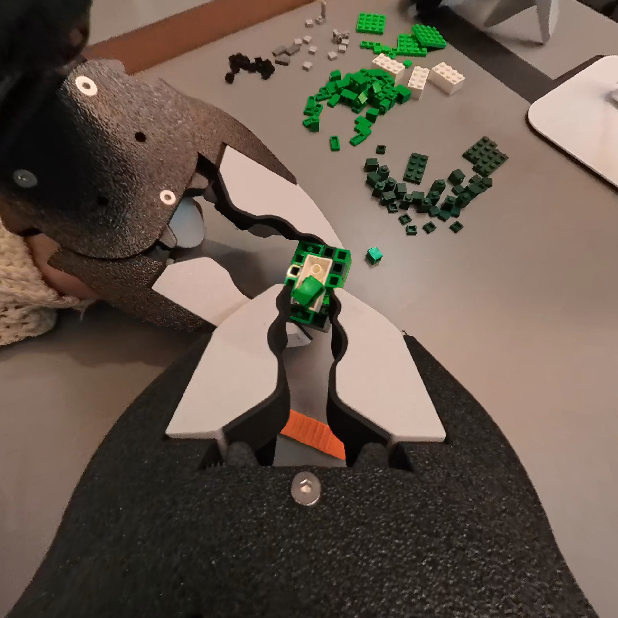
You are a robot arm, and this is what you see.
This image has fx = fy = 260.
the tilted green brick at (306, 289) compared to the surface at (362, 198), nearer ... the tilted green brick at (306, 289)
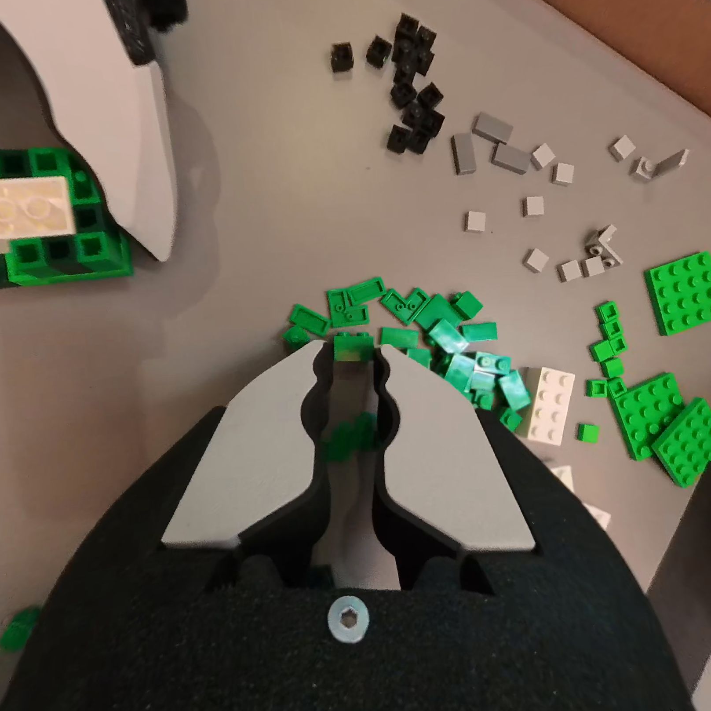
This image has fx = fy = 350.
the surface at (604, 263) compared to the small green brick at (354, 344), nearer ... the small green brick at (354, 344)
